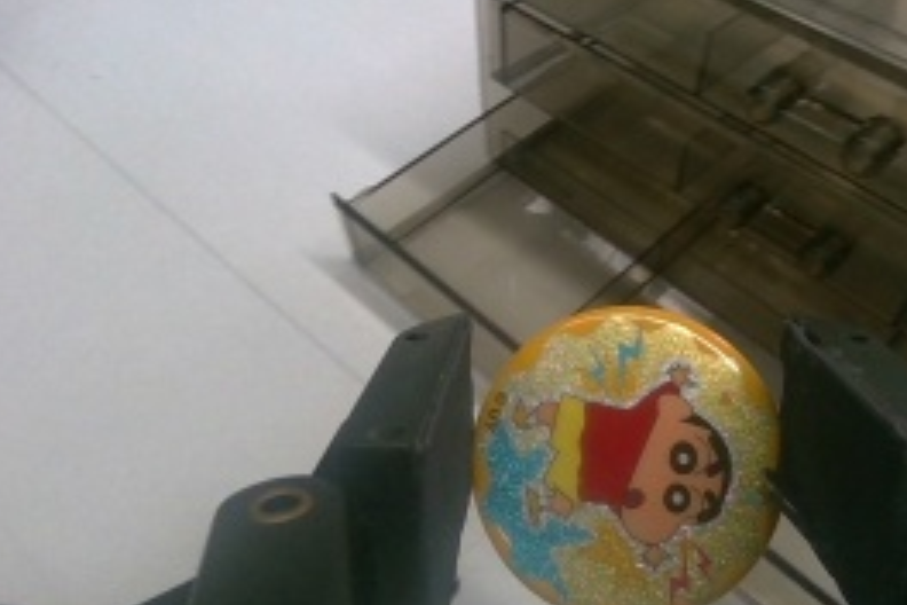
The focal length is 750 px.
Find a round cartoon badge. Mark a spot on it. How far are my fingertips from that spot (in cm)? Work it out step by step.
Where the fingertips would meet: pixel (621, 376), depth ≈ 11.2 cm
Round cartoon badge: pixel (626, 424), depth ≈ 8.7 cm
Forward = object depth - fingertip depth = 8.7 - 11.2 = -2.5 cm
Right of the fingertips ≈ -0.1 cm
Down from the fingertips ≈ 0.4 cm
Straight-line distance = √(forward² + right² + down²) = √((-2.5)² + (-0.1)² + 0.4²) = 2.5 cm
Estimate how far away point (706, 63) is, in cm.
18.7
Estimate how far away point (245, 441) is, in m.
0.211
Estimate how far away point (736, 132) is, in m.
0.192
